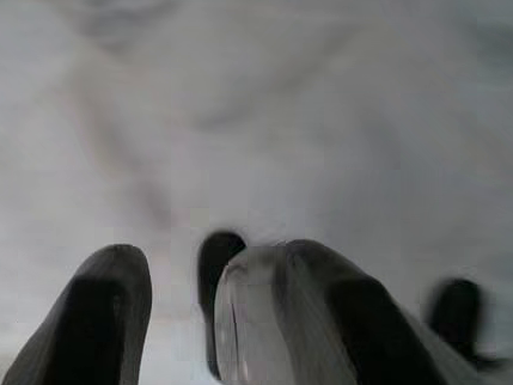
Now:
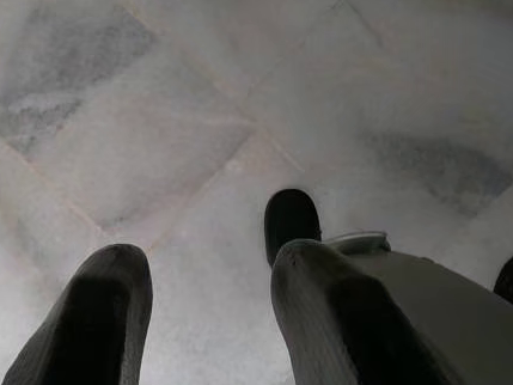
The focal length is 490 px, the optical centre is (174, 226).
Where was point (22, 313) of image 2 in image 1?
[112, 221]
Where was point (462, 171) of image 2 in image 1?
out of view
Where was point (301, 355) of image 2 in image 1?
on the gripper
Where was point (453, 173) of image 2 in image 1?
out of view
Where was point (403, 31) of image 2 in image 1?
out of view
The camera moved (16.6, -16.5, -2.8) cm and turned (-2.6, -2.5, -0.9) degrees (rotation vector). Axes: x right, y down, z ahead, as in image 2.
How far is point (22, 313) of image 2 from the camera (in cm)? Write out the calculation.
Same point in image 1: (112, 221)
Lens distortion: small
Without the rotation = (112, 221) rotated by (2.6, 2.5, 0.9) degrees = (134, 198)
Disparity in y = 198 - 313 = -115 px
Pixels from centre = 198 - 226 = -28 px
Depth = (focal length × move down - pixels from centre × move ahead) / disparity = (490 × (-16.5) - (-28) × (-2.8)) / (-115) = (-8085 - 78.4) / (-115) = -8163.4 / (-115) = 71.0 cm
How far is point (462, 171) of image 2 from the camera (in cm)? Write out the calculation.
Same point in image 1: out of view, so can't triangulate
Depth by eye ≈ 62.9 cm
